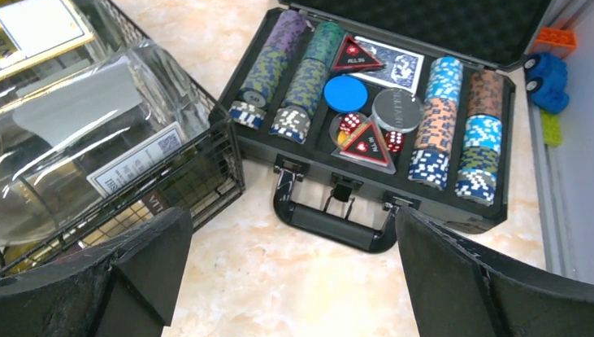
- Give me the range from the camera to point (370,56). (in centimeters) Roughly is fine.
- Roughly 42 cm from the viewpoint.
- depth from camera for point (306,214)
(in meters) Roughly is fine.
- Maybe 0.38 m.
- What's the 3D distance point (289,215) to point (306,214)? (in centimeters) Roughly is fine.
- Looks like 2 cm.
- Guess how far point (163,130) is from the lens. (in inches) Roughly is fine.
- Estimated at 10 in.
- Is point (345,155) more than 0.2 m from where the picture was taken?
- yes
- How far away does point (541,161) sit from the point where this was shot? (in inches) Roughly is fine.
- It's 19 in away.
